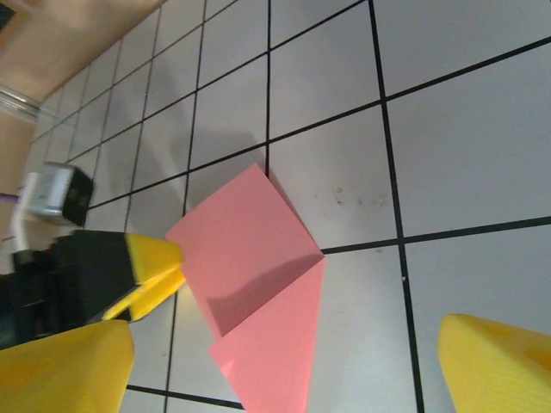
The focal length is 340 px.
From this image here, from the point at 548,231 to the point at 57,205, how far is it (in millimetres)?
295

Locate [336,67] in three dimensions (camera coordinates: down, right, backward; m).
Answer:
(-0.113, 0.048, -0.268)

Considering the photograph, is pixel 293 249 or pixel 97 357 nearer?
pixel 97 357

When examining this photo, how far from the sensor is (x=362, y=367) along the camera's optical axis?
194 mm

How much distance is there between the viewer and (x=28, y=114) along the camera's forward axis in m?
0.747

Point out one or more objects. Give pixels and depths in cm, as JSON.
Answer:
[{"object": "paper", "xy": [280, 370], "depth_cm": 22.1}]

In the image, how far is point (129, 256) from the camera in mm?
213

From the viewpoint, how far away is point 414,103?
22.0cm

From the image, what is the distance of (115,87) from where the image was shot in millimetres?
510

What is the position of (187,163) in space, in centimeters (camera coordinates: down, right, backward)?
(-4.7, -9.0, -34.8)

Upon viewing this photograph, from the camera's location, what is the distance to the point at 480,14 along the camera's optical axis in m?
0.211

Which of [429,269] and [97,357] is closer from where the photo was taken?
[97,357]

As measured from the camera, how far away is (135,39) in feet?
1.696

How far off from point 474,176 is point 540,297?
0.068m

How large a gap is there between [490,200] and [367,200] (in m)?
0.069

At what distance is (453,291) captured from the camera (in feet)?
0.584

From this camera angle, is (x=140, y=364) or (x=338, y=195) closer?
(x=338, y=195)

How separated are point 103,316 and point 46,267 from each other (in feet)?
0.178
